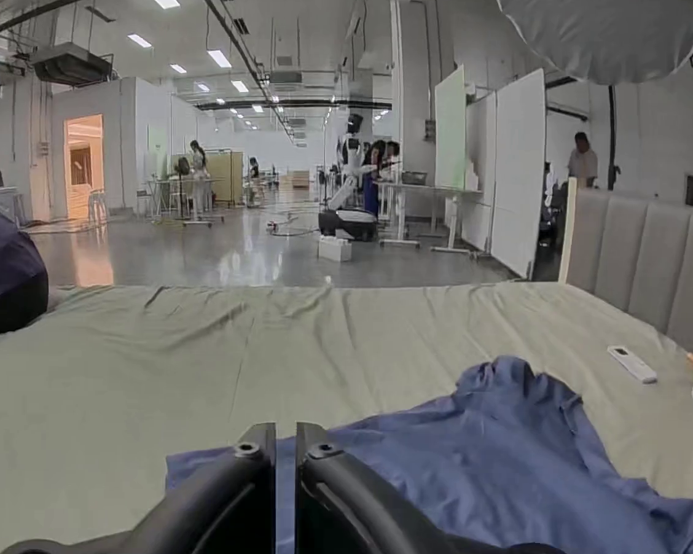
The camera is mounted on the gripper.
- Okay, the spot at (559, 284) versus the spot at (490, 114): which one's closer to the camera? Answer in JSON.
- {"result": "spot at (559, 284)"}
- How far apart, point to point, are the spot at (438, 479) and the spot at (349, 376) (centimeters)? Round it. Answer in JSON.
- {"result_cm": 25}
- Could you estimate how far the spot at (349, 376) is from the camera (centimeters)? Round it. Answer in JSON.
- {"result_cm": 58}
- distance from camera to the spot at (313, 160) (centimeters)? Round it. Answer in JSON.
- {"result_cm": 677}
